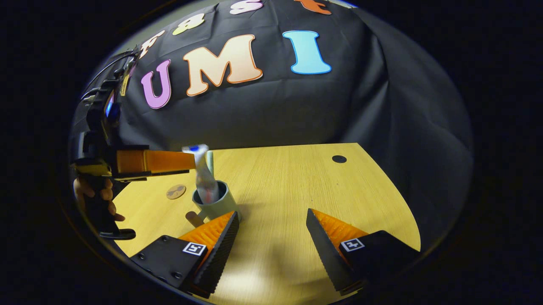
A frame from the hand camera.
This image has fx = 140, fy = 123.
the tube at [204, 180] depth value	195 millimeters
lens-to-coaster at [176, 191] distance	350 millimeters
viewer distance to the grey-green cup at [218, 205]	205 millimeters
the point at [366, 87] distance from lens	469 millimeters
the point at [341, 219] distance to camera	238 millimeters
